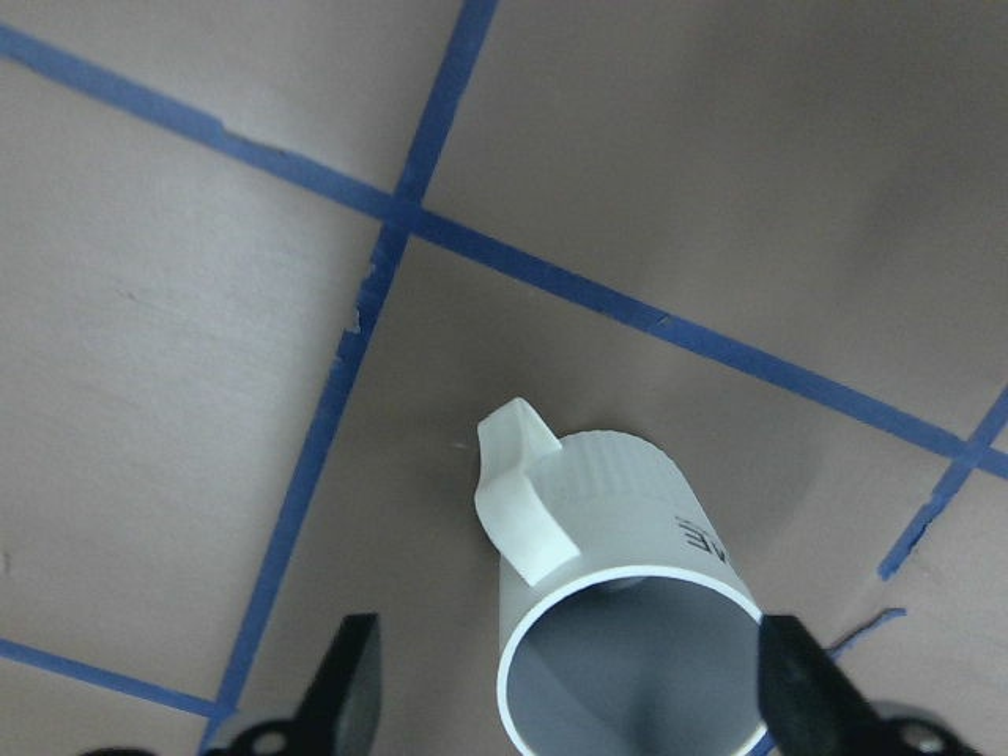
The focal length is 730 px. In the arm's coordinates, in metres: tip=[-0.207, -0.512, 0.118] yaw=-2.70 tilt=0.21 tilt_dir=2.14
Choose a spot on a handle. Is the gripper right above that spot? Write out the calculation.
Handle: pixel (529, 539)
Spot straight below the gripper: (548, 536)
Error right in the picture ≈ -0.006 m
Error up in the picture ≈ -0.001 m
Picture right, in the arm's axes = (cos(yaw), sin(yaw)) = (cos(-2.70), sin(-2.70)) = (-0.904, -0.427)
Picture up, in the arm's axes = (-sin(yaw), cos(yaw)) = (0.427, -0.904)
Move = error right * picture right + error up * picture up = -0.006 * (-0.904, -0.427) + (-0.001) * (0.427, -0.904) = (0.005, 0.003) m
New position = tip + move = (-0.207, -0.512) + (0.005, 0.003) = (-0.202, -0.509) m
Length of the move = sqrt(0.005^2 + 0.003^2) = 0.006 m
Lined up (within 0.02 m)? 0.006 < 0.02, so yes
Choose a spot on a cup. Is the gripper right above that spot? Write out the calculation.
Cup: pixel (632, 618)
Spot straight below the gripper: (548, 536)
Error right in the picture ≈ 0.037 m
Error up in the picture ≈ -0.076 m
Picture right, in the arm's axes = (cos(yaw), sin(yaw)) = (cos(-2.70), sin(-2.70)) = (-0.904, -0.427)
Picture up, in the arm's axes = (-sin(yaw), cos(yaw)) = (0.427, -0.904)
Move = error right * picture right + error up * picture up = 0.037 * (-0.904, -0.427) + (-0.076) * (0.427, -0.904) = (-0.066, 0.053) m
New position = tip + move = (-0.207, -0.512) + (-0.066, 0.053) = (-0.273, -0.459) m
Length of the move = sqrt((-0.066)^2 + 0.053^2) = 0.085 m
Lined up (within 0.02 m)? 0.085 >= 0.02, so no
